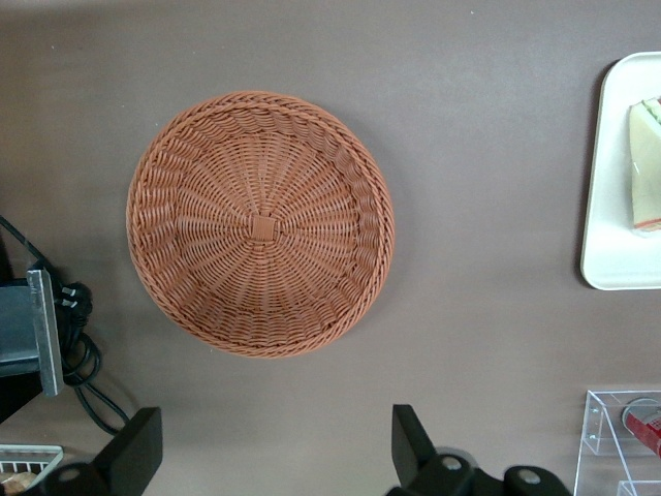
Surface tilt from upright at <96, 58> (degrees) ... 90 deg
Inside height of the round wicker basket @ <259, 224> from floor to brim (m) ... 0.042 m
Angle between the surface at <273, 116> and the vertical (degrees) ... 29 deg
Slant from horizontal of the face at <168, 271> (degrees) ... 57 deg
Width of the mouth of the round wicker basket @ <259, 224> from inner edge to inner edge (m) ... 0.272 m
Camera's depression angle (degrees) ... 77 deg
